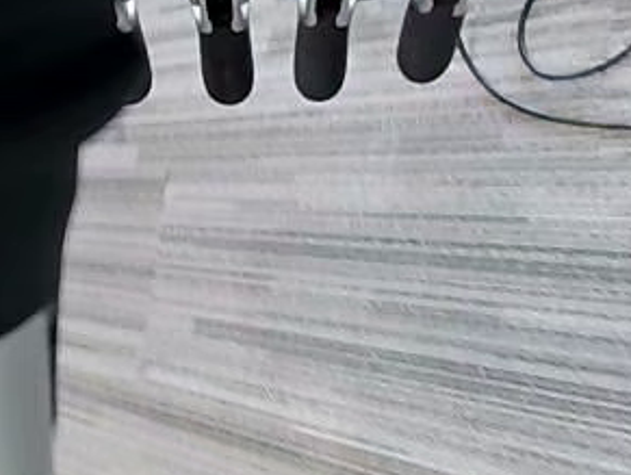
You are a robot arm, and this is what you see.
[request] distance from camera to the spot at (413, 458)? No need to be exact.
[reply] Around 70 cm.
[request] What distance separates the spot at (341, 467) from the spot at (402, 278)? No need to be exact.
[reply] The distance is about 21 cm.
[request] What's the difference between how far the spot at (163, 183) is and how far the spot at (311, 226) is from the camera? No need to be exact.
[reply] I'd say 12 cm.
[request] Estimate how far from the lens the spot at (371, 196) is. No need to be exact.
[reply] 76 cm.
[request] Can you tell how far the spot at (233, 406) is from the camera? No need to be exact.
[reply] It's about 81 cm away.
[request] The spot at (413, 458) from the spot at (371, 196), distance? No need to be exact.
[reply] My estimate is 27 cm.
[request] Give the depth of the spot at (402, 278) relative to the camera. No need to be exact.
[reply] Estimated at 73 cm.
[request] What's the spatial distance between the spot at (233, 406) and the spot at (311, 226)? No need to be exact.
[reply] I'd say 23 cm.
